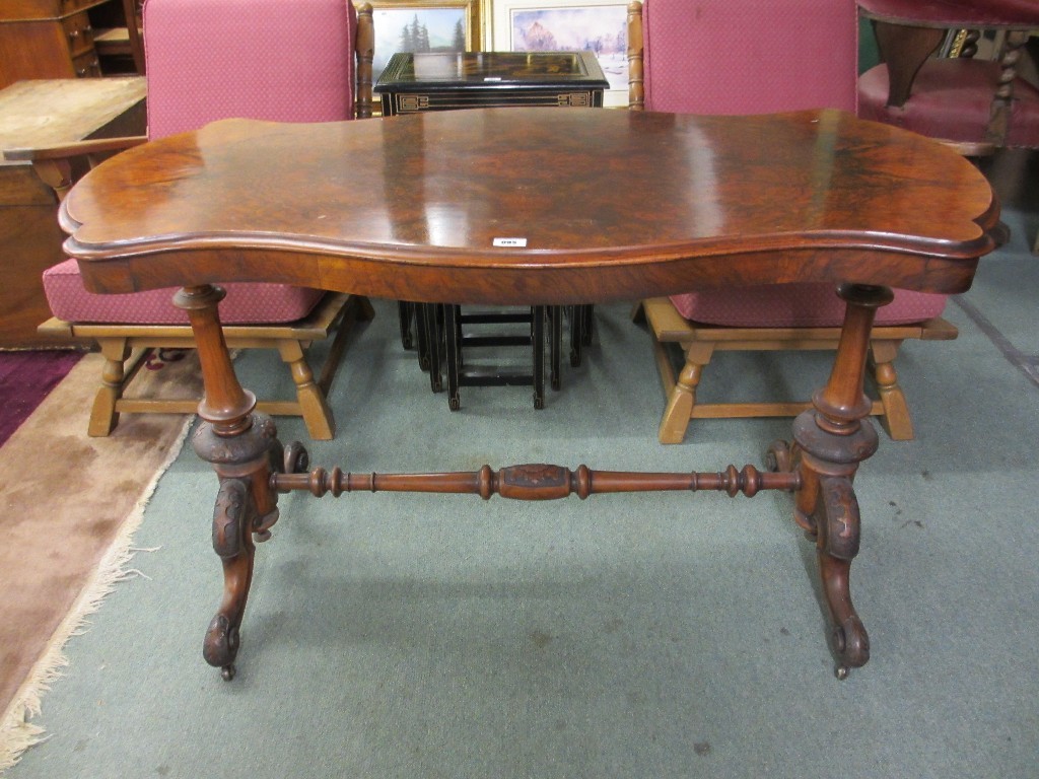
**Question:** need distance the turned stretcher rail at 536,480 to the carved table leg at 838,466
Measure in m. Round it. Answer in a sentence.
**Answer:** Taking depth into account, the turned stretcher rail at 536,480 and the carved table leg at 838,466 are 0.5 m apart.

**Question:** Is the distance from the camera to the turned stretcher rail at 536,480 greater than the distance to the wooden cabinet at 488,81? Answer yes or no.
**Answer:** No.

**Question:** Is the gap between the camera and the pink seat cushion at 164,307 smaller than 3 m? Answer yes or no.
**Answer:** Yes.

